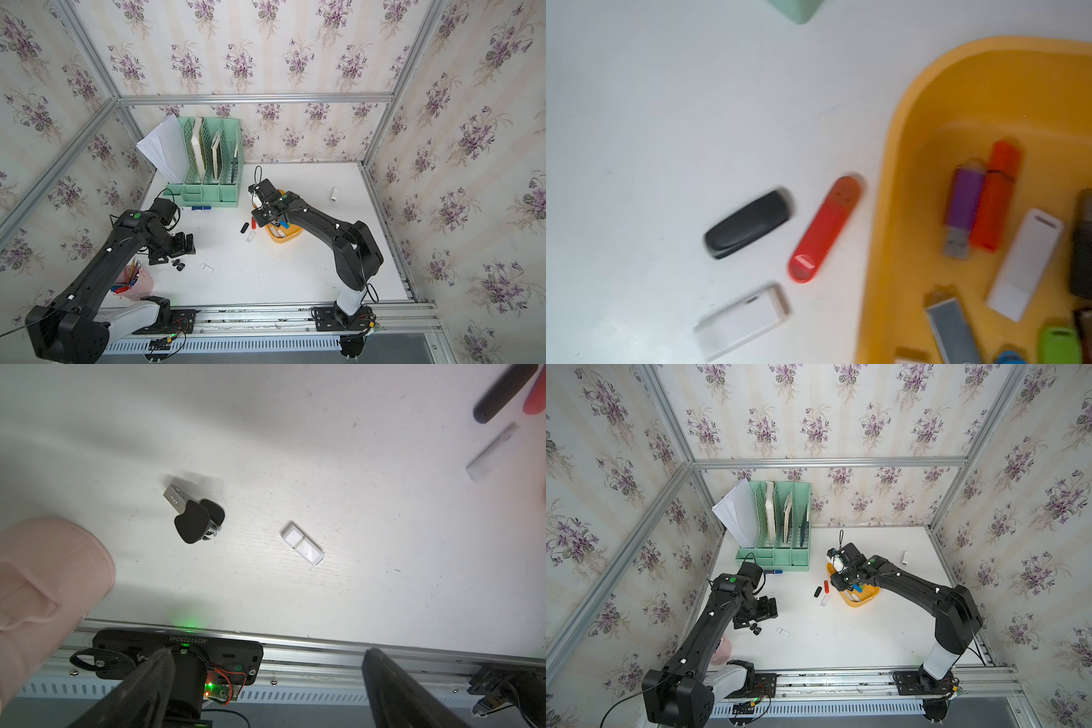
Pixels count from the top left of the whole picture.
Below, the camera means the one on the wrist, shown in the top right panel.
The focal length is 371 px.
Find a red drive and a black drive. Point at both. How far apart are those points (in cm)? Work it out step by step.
Red drive: at (824, 232), depth ≈ 20.6 cm
Black drive: at (746, 224), depth ≈ 21.4 cm
Difference in the image plane ≈ 4.4 cm
Depth difference = 21.4 − 20.6 = 0.8 cm
Straight-line distance = √(difference in the image plane² + depth difference²) = √(4.4² + 0.8²) = 4.5 cm
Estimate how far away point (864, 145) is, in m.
0.215
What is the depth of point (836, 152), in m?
0.215
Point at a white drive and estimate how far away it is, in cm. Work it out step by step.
Pixel: (741, 322)
Edges: (698, 345), (784, 297)
Size in the image = √((784 − 698)² + (345 − 297)²) = 98 px
True size ≈ 5.4 cm
Distance from the camera = focal length × true size ÷ size in the image = 371 × 5.4 ÷ 98 = 20.4 cm
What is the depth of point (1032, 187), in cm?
20.5
